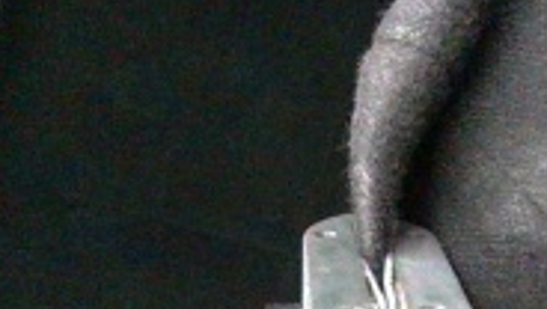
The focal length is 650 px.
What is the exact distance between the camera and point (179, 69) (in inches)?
45.14

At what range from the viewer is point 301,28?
1.20m

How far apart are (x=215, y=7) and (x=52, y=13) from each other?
0.26 meters

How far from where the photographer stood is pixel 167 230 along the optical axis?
1196 millimetres

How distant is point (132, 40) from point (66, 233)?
0.35 m

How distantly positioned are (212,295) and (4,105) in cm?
50.1

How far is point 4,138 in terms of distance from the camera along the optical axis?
3.541 ft

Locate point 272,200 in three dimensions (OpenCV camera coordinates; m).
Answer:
(-0.001, 0.091, 1.246)

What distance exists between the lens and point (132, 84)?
1128 mm

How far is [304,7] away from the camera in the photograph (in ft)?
3.91

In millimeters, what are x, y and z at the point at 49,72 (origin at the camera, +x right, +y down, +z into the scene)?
(-360, -129, 1083)

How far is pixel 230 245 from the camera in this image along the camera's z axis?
1238mm

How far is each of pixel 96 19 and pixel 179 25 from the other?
0.442 feet

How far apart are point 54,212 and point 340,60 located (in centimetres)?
58.1

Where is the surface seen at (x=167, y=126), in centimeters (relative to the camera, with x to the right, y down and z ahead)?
(-18.3, -4.7, 115.9)

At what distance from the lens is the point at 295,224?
4.172ft

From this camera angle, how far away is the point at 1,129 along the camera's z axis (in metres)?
1.08
